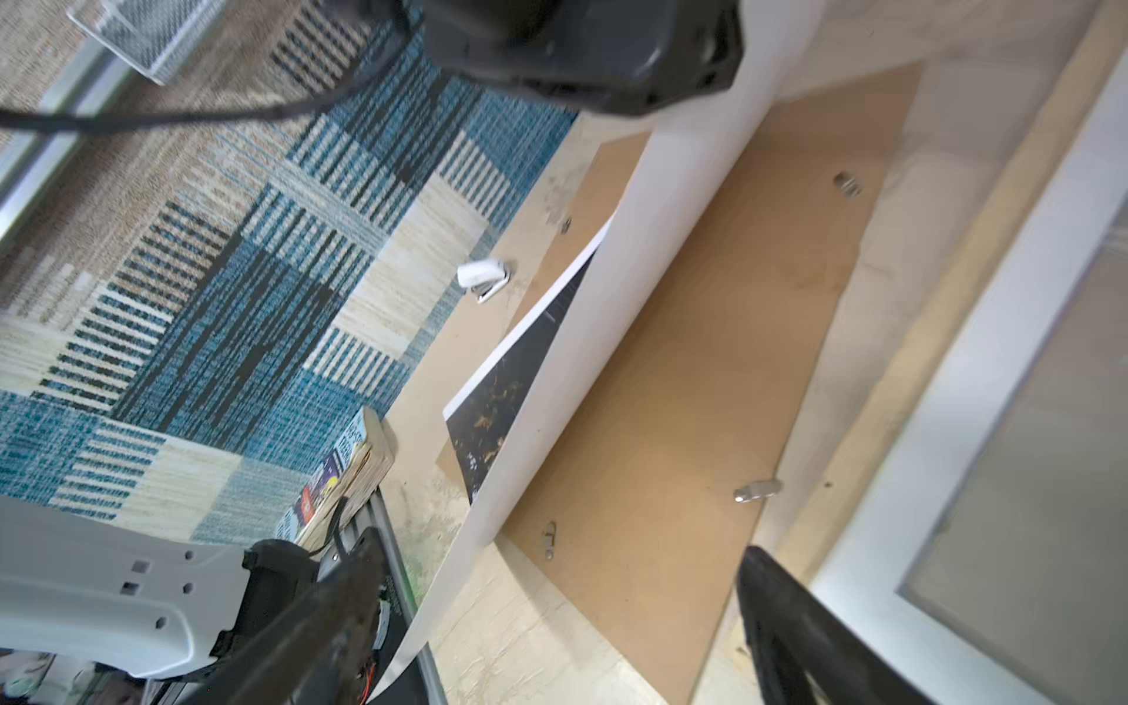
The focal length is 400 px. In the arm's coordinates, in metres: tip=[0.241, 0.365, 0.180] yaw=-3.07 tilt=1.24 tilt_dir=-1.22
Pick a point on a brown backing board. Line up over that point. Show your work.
Brown backing board: at (679, 427)
Where the gripper would land: (755, 627)
Error right in the image ≈ -0.016 m
Error up in the image ≈ 0.105 m
Image right, in the arm's axes = (cos(yaw), sin(yaw)) = (cos(-3.07), sin(-3.07)) = (-0.997, -0.072)
Image up, in the arm's axes = (-sin(yaw), cos(yaw)) = (0.072, -0.997)
Move = error right × image right + error up × image up = -0.016 × (-0.997, -0.072) + 0.105 × (0.072, -0.997) = (0.024, -0.104) m
Goal = tip + move = (0.241, 0.365) + (0.024, -0.104) = (0.265, 0.261) m
Distance to move = √(0.024² + (-0.104)²) = 0.107 m
Lined up to begin with (within 0.02 m)? 0.107 ≥ 0.02, so no
